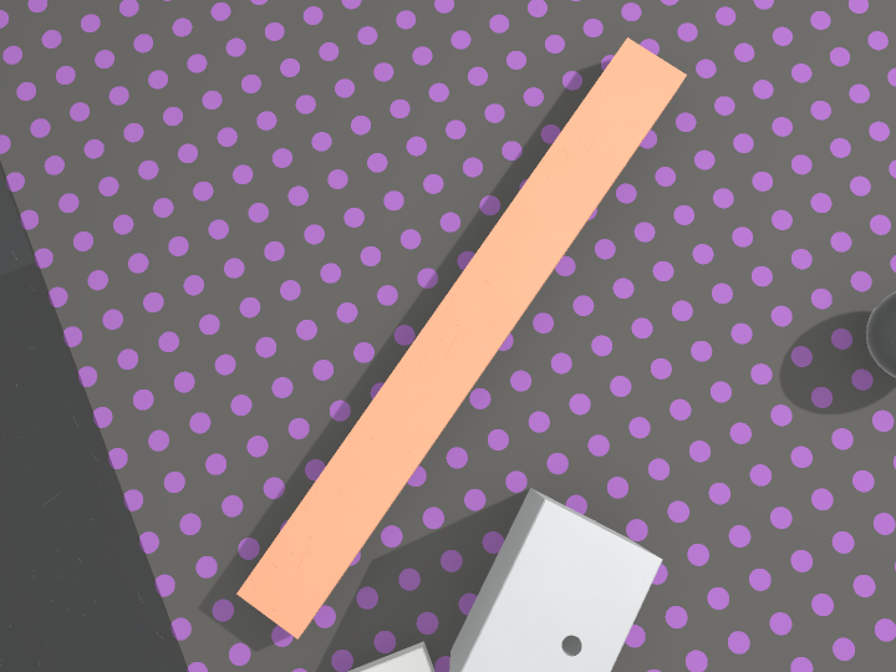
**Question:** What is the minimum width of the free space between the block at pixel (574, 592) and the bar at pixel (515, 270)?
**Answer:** approximately 4.4 cm

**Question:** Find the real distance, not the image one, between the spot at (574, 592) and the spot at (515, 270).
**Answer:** approximately 13.0 cm

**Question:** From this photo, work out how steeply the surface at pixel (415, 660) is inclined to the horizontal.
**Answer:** approximately 1°

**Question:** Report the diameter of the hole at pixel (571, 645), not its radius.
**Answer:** approximately 0.7 cm

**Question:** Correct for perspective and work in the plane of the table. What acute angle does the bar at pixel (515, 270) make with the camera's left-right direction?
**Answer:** approximately 55°

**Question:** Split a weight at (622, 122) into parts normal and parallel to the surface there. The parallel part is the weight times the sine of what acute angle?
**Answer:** approximately 0°

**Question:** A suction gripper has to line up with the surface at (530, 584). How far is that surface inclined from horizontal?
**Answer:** approximately 0°

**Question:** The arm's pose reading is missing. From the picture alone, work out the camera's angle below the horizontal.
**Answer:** approximately 83°

